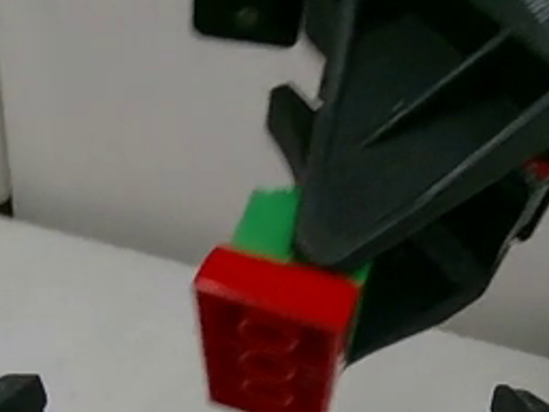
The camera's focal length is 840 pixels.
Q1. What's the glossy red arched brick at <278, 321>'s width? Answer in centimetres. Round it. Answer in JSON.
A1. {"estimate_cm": 3}

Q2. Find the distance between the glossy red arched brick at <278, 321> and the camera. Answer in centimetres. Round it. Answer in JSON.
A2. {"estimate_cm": 17}

